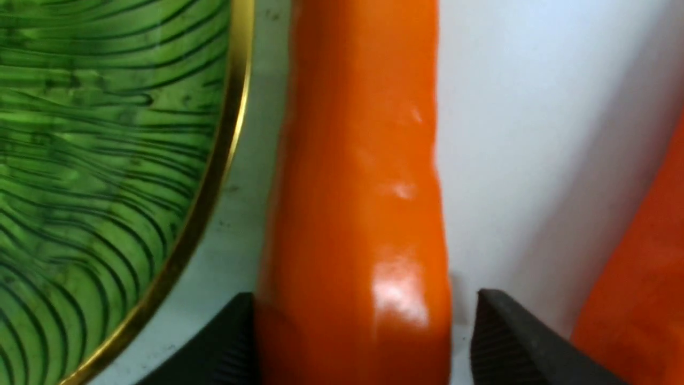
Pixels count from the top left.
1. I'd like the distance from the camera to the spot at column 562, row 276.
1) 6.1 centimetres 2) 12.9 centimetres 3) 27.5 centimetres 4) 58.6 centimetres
2
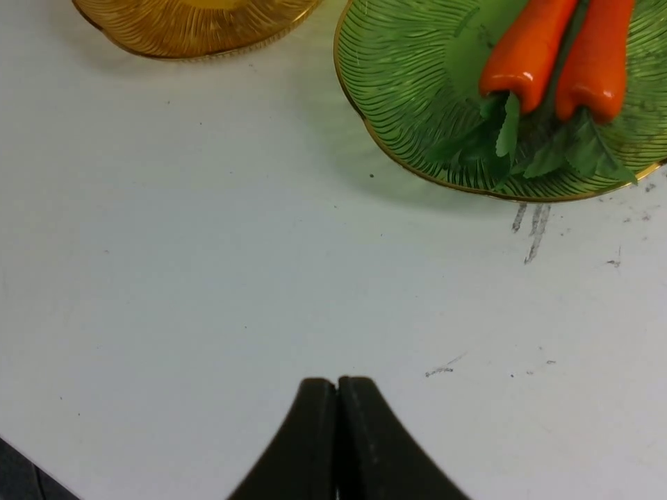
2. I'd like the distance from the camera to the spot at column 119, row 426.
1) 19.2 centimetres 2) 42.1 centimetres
2
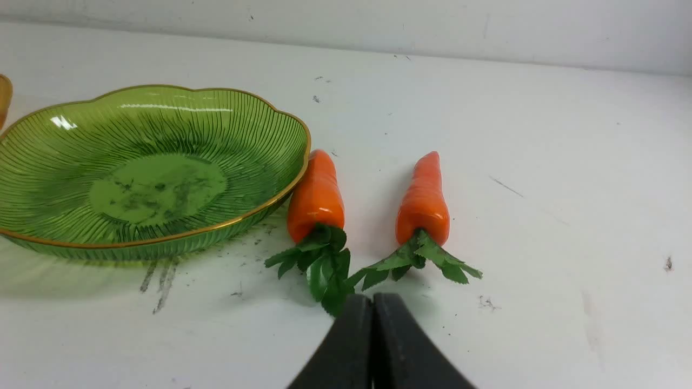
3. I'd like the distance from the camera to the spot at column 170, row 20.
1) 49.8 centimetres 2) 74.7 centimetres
2
